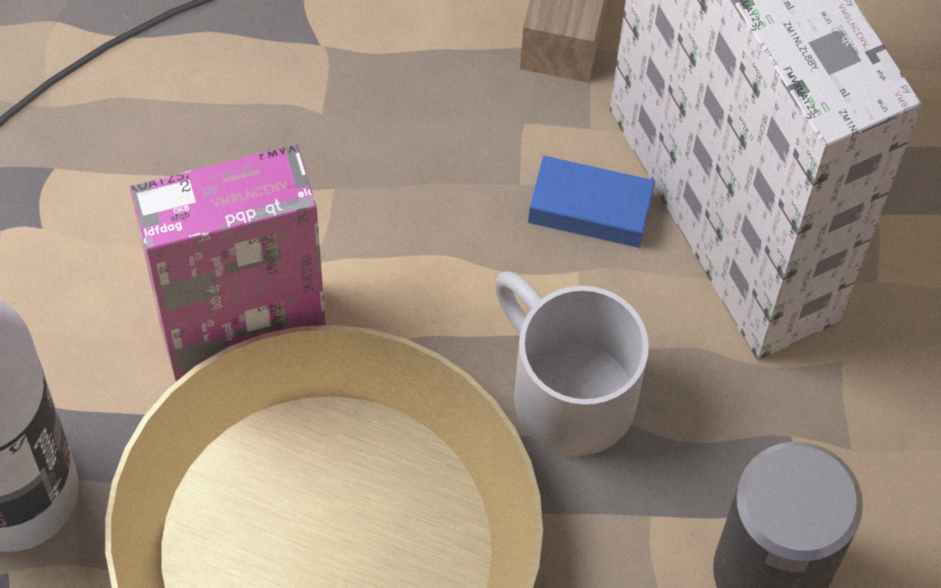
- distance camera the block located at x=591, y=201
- 1.49 m
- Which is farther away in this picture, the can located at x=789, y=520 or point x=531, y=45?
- Point x=531, y=45
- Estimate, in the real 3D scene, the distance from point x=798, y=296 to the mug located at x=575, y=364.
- 0.14 m
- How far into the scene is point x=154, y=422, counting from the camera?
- 1.40 m
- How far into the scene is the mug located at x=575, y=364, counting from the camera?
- 1.46 m
